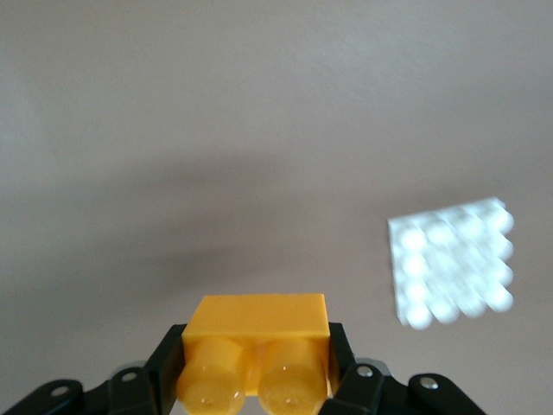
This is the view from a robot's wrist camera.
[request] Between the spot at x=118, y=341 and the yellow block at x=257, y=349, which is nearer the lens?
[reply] yellow block at x=257, y=349
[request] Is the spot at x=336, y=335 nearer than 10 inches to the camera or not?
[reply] yes
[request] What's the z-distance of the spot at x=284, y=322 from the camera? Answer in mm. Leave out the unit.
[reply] 142
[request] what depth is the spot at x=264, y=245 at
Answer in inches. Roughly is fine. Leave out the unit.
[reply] 14
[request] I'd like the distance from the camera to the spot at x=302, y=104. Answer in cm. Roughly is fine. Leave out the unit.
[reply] 32
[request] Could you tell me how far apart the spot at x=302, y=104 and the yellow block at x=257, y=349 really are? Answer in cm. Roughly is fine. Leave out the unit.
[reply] 25
